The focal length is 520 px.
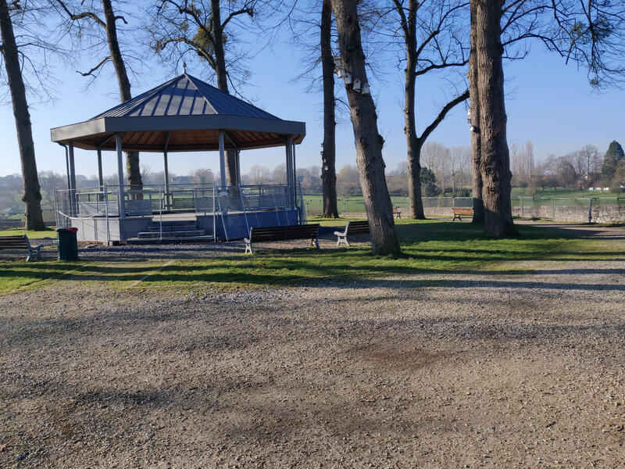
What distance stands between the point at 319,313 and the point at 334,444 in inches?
141

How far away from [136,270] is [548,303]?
7970mm

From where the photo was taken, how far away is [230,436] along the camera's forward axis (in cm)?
349

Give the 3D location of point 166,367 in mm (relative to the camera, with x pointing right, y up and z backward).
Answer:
(-1392, -1266, -4930)

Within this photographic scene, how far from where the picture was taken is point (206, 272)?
10492 millimetres

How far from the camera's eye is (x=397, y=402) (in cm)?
398

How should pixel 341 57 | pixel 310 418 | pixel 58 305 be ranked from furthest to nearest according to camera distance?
pixel 341 57
pixel 58 305
pixel 310 418

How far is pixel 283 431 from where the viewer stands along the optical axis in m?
3.56

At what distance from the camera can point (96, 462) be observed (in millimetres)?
3189

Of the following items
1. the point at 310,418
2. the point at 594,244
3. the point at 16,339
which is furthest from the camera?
the point at 594,244

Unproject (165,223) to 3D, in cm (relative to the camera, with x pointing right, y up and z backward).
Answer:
(-467, 36, -1645)

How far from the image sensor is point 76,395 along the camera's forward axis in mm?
4281

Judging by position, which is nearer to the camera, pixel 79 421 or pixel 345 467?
pixel 345 467

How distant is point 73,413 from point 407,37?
80.3 feet

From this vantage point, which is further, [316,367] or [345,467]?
[316,367]

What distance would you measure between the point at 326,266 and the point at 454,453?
25.3 feet

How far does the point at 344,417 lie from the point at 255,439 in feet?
2.25

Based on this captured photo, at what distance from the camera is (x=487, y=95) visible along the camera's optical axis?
15109 millimetres

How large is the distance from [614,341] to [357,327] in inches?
106

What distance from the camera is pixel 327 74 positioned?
1014 inches

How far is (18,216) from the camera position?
1516 inches

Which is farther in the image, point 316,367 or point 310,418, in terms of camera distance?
point 316,367

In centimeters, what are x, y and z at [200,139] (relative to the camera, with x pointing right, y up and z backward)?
(-510, 432, -2361)
